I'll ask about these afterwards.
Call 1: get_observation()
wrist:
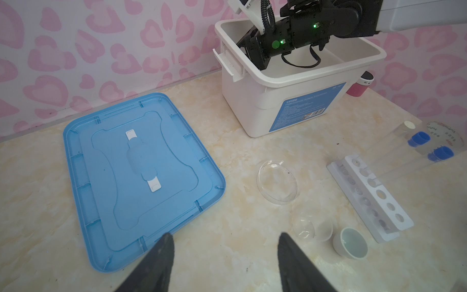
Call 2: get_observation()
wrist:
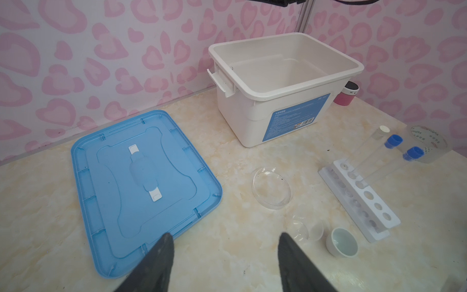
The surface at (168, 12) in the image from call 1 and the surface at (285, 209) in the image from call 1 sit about 50.9 cm from each other.
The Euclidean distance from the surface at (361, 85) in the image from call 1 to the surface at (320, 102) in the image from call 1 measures 23.8 cm.
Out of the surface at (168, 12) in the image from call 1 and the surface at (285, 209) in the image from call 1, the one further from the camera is the surface at (168, 12) in the image from call 1.
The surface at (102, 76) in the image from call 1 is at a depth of 41.6 cm.
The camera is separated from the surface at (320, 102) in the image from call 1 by 43.1 cm.
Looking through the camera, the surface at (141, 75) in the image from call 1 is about 47.1 cm away.
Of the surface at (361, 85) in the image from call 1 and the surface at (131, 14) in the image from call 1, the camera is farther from the surface at (361, 85) in the image from call 1.
